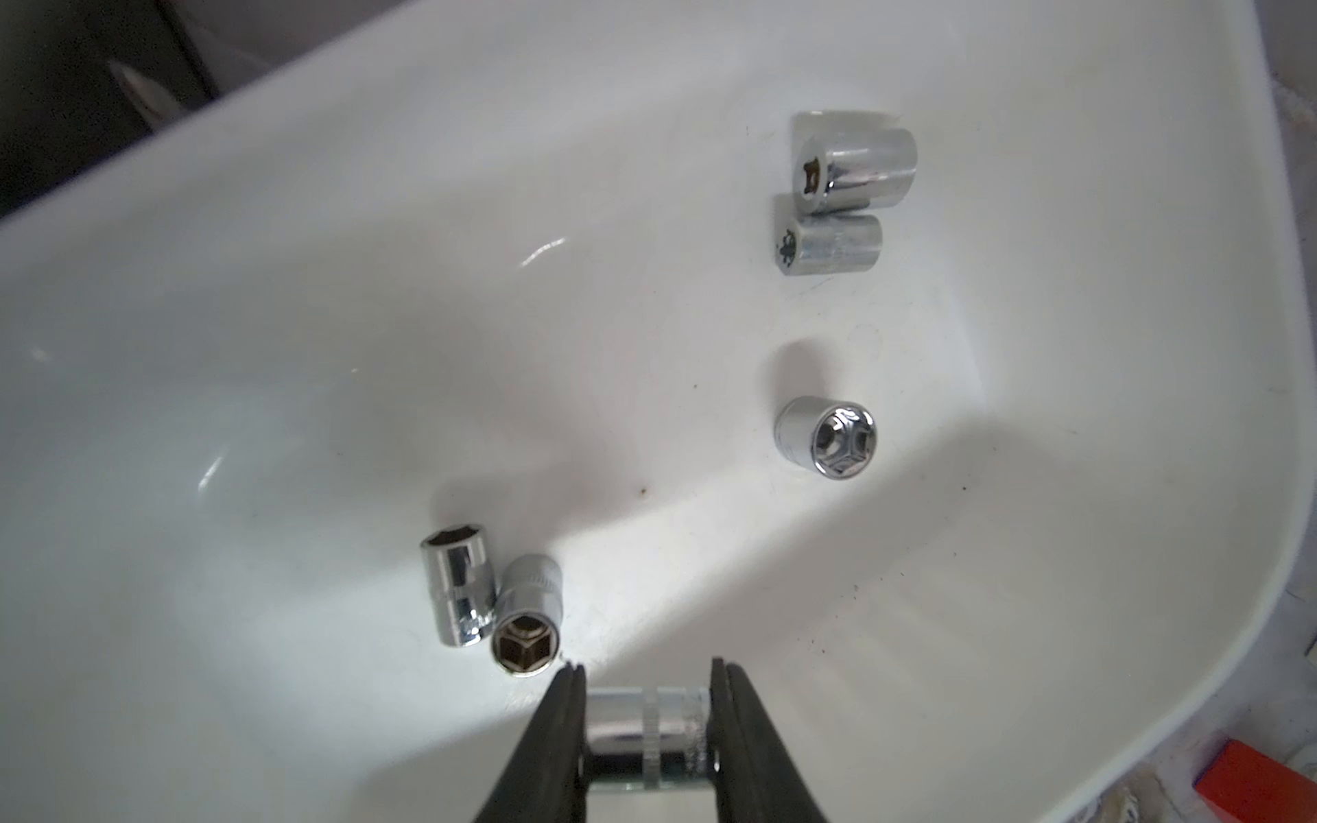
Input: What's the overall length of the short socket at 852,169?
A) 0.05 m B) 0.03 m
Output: B
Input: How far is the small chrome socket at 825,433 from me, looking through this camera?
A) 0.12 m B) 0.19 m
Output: A
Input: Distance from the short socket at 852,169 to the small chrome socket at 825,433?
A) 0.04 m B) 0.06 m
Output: B
